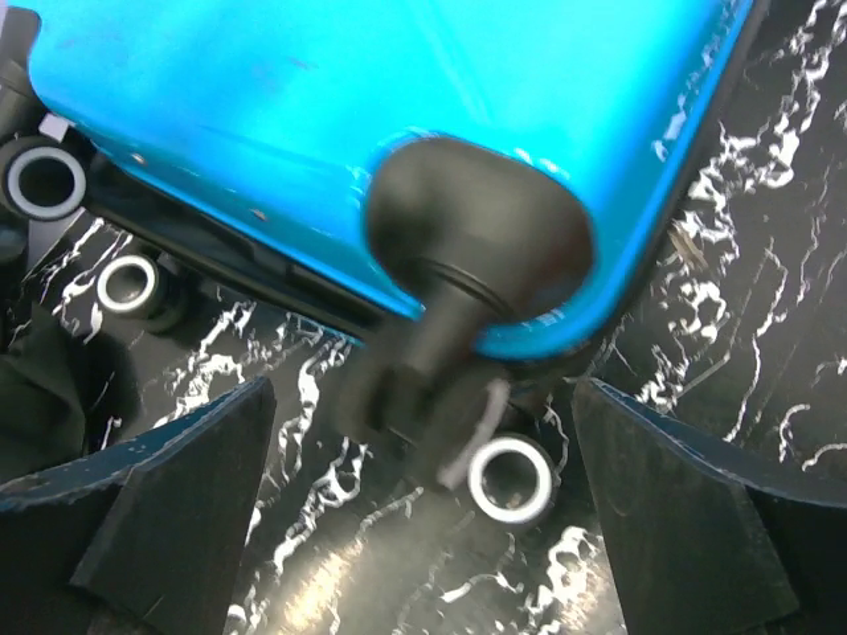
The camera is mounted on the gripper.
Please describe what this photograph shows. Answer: A blurred dark object with a broad rounded end appears over a bright blue surface with a rounded corner, with dark cylindrical pieces with pale rims nearby on a black, white-veined marble-patterned surface and dark gripper fingers at the lower edges.
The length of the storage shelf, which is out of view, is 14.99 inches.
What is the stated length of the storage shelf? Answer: The stated length of the storage shelf is 14.99 inches.
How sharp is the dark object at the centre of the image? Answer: Blurred, apparently by motion
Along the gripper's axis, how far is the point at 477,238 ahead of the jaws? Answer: About 5.1 cm.
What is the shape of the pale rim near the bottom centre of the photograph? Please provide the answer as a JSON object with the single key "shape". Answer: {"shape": "ring"}
